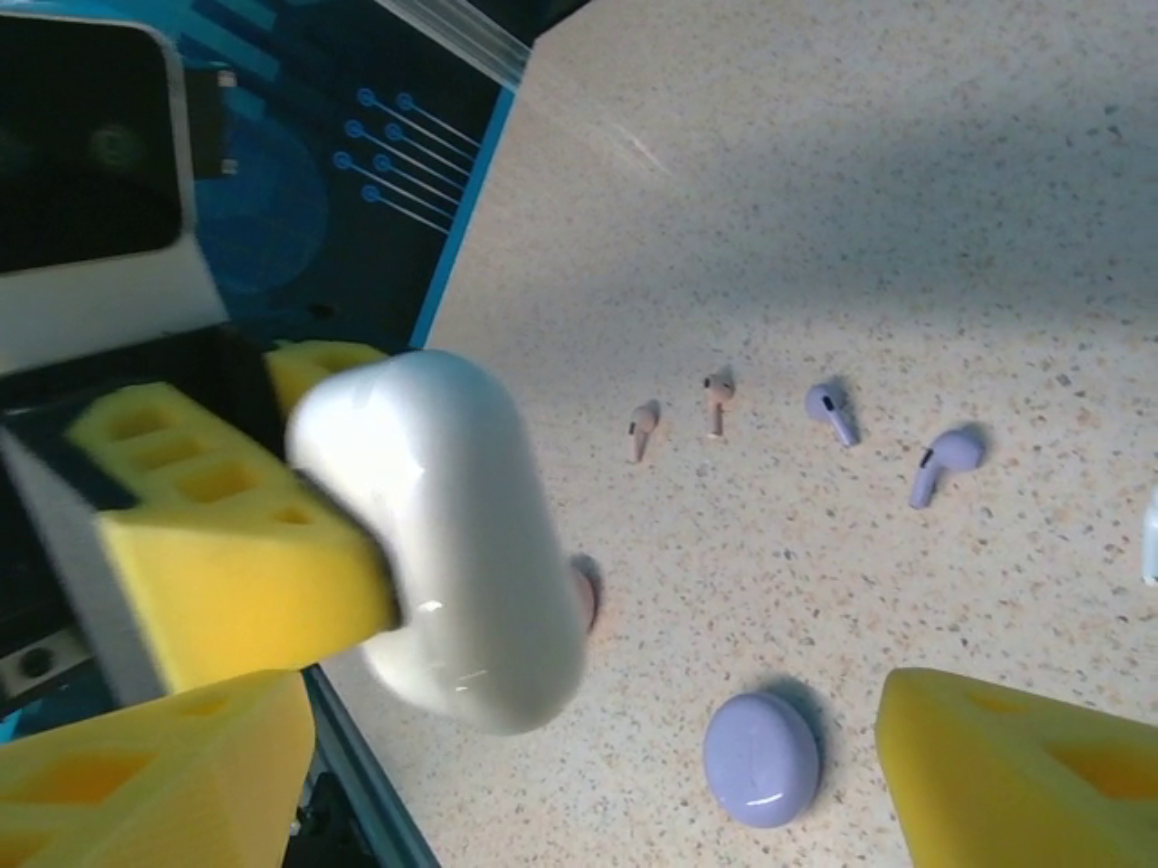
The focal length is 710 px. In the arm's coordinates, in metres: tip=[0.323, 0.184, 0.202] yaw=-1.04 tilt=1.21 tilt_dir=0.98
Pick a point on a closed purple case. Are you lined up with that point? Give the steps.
Closed purple case: pixel (762, 756)
Where the gripper would land, going straight down: (1111, 784)
Error right in the image ≈ -0.106 m
Error up in the image ≈ 0.016 m
Image right, in the arm's axes = (cos(yaw), sin(yaw)) = (cos(-1.04), sin(-1.04)) = (0.506, -0.862)
Image up, in the arm's axes = (-sin(yaw), cos(yaw)) = (0.862, 0.506)
Move = error right × image right + error up × image up = -0.106 × (0.506, -0.862) + 0.016 × (0.862, 0.506) = (-0.040, 0.099) m
Goal = tip + move = (0.323, 0.184) + (-0.040, 0.099) = (0.283, 0.283) m
Length of the move = √((-0.040)² + 0.099²) = 0.107 m
Lined up (within 0.02 m)? 0.107 ≥ 0.02, so no
